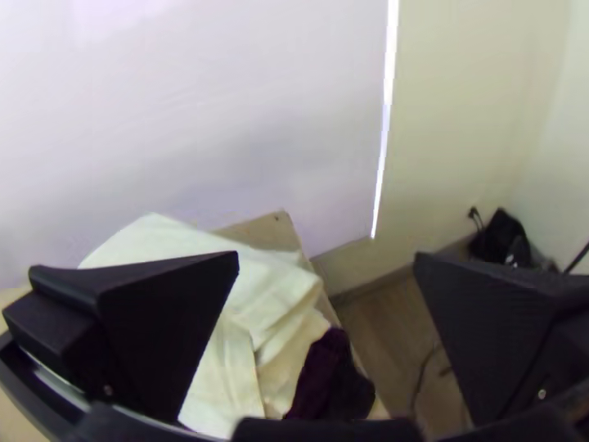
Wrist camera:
Straight-line distance, the surface at (348, 299) to the surface at (548, 245)? Round it. Say it as you would aloud.
Answer: One hundred eighteen centimetres
Who's closer to the camera, the surface at (351, 258) or the surface at (259, 308)?
Answer: The surface at (259, 308)
Compute the depth of the surface at (348, 299) in camera coordinates. Round it. Say it as you would aloud.
Answer: One hundred thirty-seven centimetres
depth from camera for the surface at (132, 33)
Round it. Say it as you would aloud.
Answer: Thirty-five centimetres
